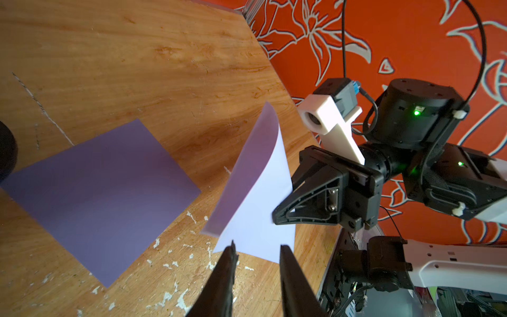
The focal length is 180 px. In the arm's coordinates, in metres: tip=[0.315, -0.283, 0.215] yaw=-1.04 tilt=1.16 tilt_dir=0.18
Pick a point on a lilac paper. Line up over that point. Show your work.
Lilac paper: at (106, 194)
Spot straight below the gripper: (162, 266)
Gap right in the picture ≈ -0.085 m
Gap up in the picture ≈ 0.071 m
Picture right, in the arm's axes = (cos(yaw), sin(yaw)) = (cos(-1.04), sin(-1.04)) = (0.506, -0.862)
Picture up, in the arm's axes = (-sin(yaw), cos(yaw)) = (0.862, 0.506)
Move = gap right × picture right + gap up × picture up = -0.085 × (0.506, -0.862) + 0.071 × (0.862, 0.506) = (0.018, 0.109) m
Target = tip + move = (0.315, -0.283) + (0.018, 0.109) = (0.333, -0.174) m
Distance to move = √(0.018² + 0.109²) = 0.110 m
Lined up before the move (within 0.02 m)? 0.110 ≥ 0.02, so no
